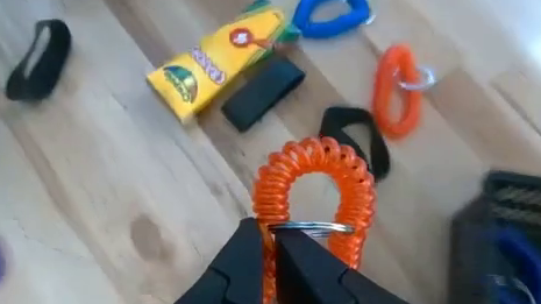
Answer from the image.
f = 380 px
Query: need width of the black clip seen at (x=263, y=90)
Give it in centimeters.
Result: Roughly 2.2 centimeters.
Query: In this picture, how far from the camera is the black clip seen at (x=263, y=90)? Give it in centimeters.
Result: Maybe 23.0 centimeters.
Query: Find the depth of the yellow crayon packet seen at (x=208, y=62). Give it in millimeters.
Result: It's about 231 millimeters away.
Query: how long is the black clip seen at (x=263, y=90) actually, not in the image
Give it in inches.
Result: It's about 2.2 inches long.
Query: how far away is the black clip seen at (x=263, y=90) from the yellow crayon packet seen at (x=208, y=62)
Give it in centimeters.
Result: About 3.8 centimeters, straight-line.
